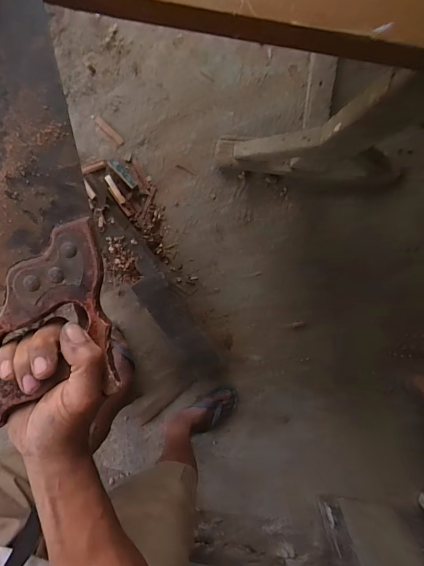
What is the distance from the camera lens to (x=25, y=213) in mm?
287

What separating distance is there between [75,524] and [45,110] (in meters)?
0.346

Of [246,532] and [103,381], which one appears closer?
[103,381]

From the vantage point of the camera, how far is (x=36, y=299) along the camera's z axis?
0.284m

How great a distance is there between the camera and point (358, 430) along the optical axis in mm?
1123

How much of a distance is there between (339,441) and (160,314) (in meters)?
0.729

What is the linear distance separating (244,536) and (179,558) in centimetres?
75.5

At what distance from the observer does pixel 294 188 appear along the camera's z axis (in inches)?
42.34

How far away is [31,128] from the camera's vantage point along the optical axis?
0.929ft

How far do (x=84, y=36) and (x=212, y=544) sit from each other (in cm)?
161.4

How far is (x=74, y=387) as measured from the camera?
27.2cm

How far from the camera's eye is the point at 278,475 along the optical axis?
1.206 metres

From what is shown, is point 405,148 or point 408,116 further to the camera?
point 405,148

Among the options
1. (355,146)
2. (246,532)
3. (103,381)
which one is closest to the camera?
(103,381)

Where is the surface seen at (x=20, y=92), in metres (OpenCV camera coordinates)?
(-0.154, -0.153, 0.282)

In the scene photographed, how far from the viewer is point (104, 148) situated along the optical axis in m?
1.060

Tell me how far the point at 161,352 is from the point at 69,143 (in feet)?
2.852

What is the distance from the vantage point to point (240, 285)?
1.119 metres

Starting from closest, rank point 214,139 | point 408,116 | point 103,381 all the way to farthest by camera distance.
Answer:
point 103,381 → point 408,116 → point 214,139

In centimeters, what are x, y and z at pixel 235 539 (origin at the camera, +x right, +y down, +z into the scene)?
(7.6, 84.8, 115.9)

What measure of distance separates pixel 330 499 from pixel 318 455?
5.19 inches

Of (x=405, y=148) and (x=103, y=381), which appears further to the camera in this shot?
(x=405, y=148)

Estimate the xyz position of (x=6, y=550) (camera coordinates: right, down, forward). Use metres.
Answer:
(-0.250, 0.325, 0.426)
